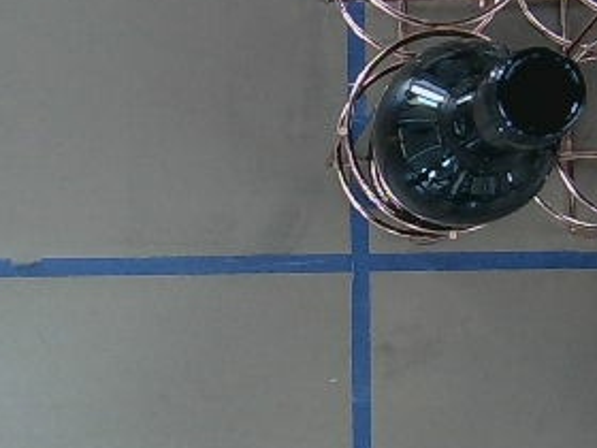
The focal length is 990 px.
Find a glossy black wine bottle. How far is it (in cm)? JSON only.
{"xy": [453, 131], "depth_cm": 34.9}
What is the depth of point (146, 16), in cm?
53.7
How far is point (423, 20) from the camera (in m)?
0.530
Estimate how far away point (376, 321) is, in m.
0.535
